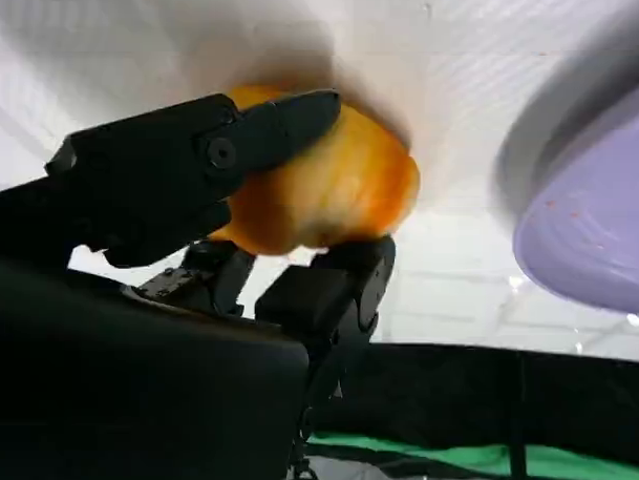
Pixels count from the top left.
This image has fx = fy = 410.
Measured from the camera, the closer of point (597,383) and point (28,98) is point (28,98).
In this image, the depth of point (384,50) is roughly 124 mm.
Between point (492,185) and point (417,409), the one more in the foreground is point (492,185).
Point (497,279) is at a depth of 267 mm.
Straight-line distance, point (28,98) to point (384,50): 145 mm.
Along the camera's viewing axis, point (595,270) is 198 mm out.
